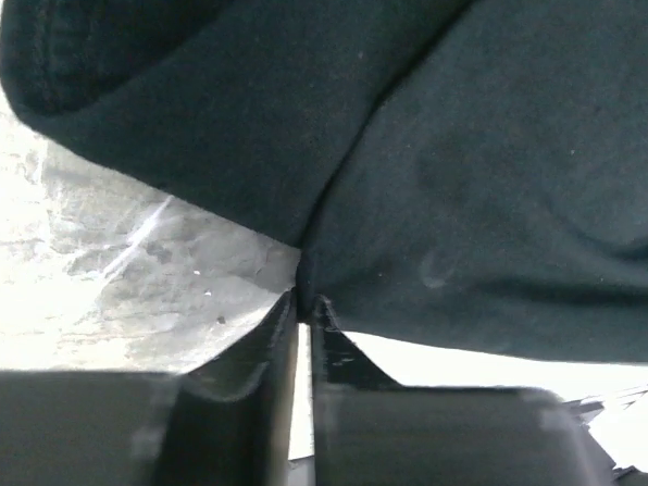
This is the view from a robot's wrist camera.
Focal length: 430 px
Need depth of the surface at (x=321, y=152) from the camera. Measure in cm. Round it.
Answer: about 12 centimeters
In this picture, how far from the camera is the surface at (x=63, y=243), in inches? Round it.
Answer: about 4 inches
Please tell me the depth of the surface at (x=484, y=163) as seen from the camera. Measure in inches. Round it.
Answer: about 5 inches
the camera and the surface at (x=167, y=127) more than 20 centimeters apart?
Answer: no
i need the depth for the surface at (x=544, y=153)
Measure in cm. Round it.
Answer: about 14 centimeters
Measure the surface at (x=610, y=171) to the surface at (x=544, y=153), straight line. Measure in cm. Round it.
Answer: about 3 centimeters
